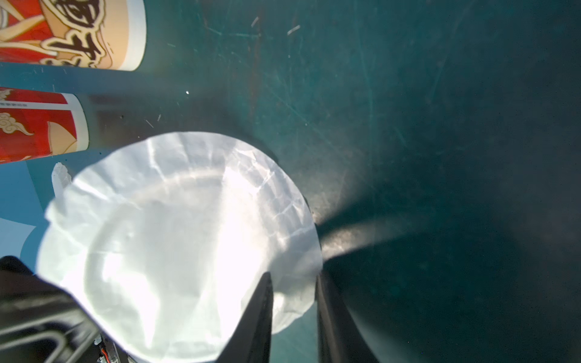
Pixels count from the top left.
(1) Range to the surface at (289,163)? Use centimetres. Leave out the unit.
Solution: 9.3
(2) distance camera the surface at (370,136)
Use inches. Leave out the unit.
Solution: 2.9
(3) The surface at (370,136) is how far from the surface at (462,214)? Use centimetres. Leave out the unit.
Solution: 3.6
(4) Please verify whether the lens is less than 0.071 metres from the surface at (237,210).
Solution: No.
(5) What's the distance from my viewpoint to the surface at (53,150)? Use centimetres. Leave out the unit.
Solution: 21.4
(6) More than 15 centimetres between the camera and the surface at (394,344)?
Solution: No.
